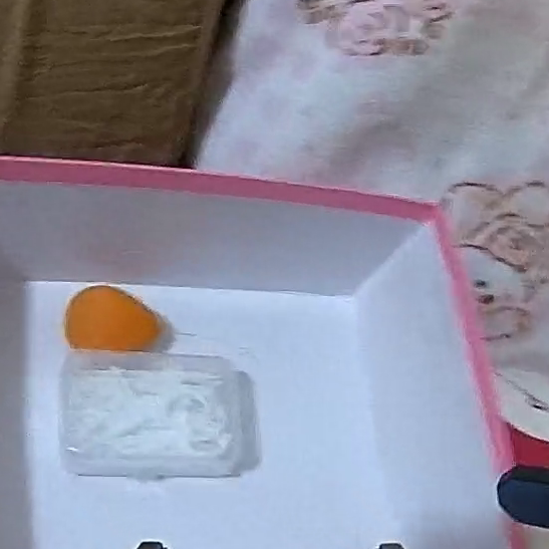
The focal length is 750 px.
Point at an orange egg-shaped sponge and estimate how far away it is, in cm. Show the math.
Position in the image: (101, 316)
Endpoints: (65, 316), (160, 320)
Size in pixels = √((160 - 65)² + (320 - 316)²) = 95 px
True size ≈ 5.0 cm
Distance from the camera = focal length × true size / size in pixels = 750 × 5.0 / 95 = 39.5 cm
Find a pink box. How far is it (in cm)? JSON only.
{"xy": [335, 298], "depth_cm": 47.3}
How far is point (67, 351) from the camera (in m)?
0.396
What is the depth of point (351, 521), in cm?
42.0
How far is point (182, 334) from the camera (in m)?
0.427
